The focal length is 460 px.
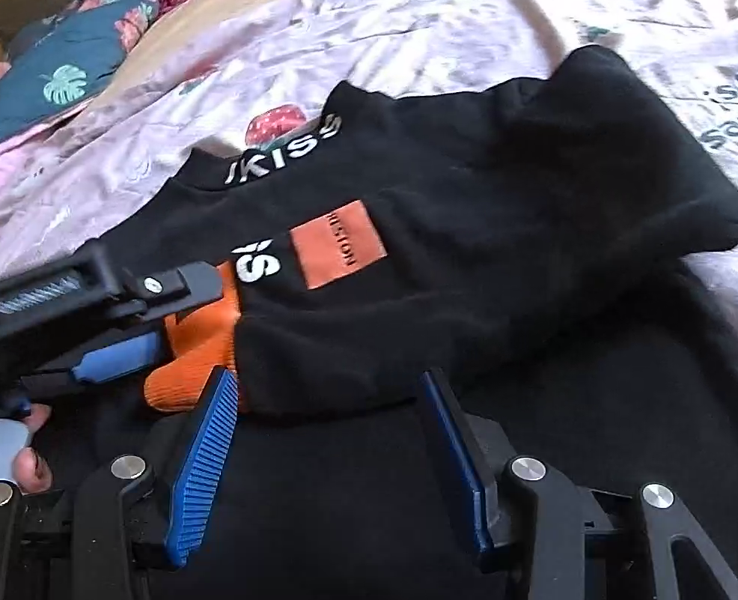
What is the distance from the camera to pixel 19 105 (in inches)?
28.03

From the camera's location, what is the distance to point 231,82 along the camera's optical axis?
18.39 inches

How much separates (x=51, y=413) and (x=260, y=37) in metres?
0.51

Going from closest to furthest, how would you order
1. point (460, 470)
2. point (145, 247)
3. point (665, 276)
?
1. point (460, 470)
2. point (665, 276)
3. point (145, 247)

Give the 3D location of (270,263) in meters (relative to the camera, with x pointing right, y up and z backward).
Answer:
(-0.050, 0.019, -0.232)

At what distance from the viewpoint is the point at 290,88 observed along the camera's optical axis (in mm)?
399

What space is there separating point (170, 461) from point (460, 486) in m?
0.06

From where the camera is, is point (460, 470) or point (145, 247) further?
point (145, 247)

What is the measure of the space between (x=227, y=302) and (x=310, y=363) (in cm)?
6.2

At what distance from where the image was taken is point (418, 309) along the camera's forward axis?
18.6cm

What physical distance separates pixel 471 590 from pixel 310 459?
0.08 metres

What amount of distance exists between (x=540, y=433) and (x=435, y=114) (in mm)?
206

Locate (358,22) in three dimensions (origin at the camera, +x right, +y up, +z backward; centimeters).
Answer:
(-0.6, 31.2, -45.2)

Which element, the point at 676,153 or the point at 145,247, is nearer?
the point at 676,153

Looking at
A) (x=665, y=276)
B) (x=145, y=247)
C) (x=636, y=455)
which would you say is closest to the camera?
(x=636, y=455)

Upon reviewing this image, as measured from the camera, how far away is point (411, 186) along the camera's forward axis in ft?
0.79

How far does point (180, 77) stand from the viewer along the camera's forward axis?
522 millimetres

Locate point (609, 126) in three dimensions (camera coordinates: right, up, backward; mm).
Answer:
(106, 72, -170)

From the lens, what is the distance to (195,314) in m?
0.21

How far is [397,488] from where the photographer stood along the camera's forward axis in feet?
0.50

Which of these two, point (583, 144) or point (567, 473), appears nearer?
point (567, 473)

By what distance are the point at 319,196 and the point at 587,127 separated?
0.508 feet

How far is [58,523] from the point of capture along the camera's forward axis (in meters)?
0.06
